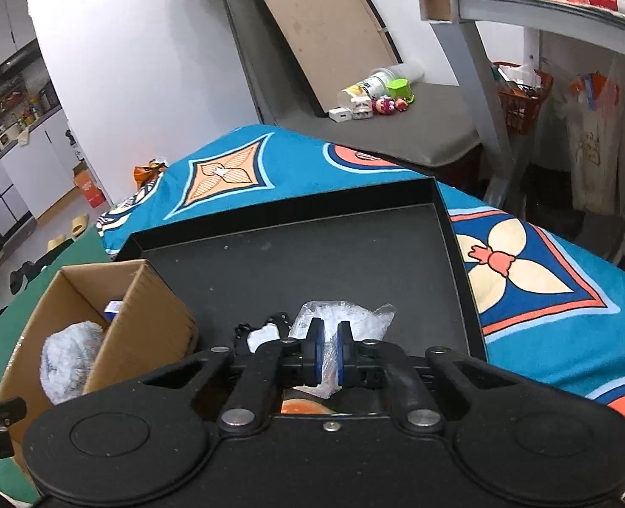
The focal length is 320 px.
### Distance of the black tray near x=322, y=258 from the lens, in centimeters? Answer in JSON.
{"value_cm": 29.5}

### How far is the surface at x=466, y=44 from where the picture was taken, in centimeters? Answer in JSON.
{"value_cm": 24.9}

### Could you estimate how far the blue patterned cloth near x=535, y=266 is from the camera, in centimeters? Answer in JSON.
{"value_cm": 22.4}

### camera to the surface at x=469, y=198 distance pls
I need it in centimeters. Answer in JSON.
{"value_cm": 30.1}

### Identify the one closer to the camera: the surface at x=239, y=399 or the surface at x=167, y=337. Answer in JSON.
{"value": "surface at x=239, y=399"}

### the surface at x=351, y=468 further from lens than the surface at x=141, y=167
Answer in JSON.
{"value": false}

